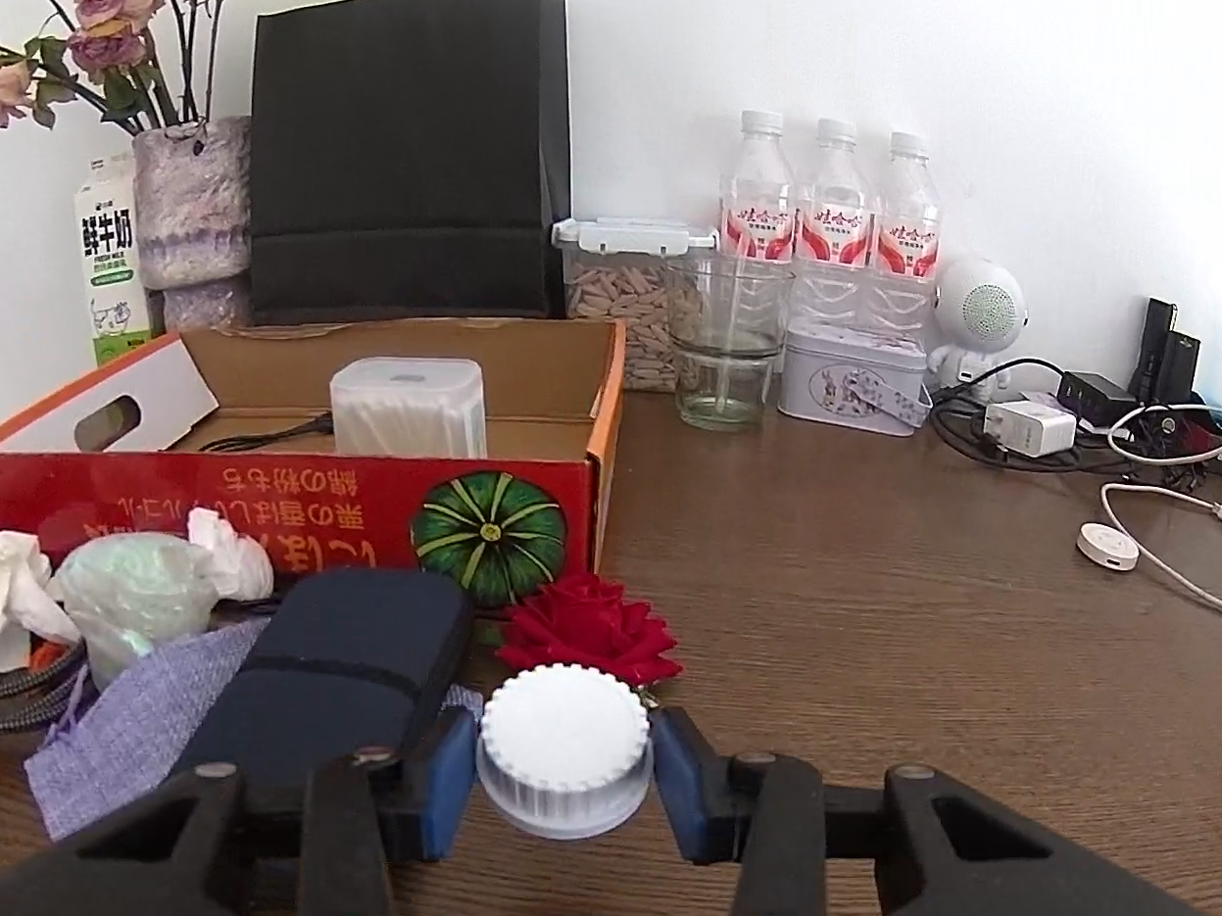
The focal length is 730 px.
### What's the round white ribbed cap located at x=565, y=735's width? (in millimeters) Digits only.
30

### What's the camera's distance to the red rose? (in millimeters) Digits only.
237

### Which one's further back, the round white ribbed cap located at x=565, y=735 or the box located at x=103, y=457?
box

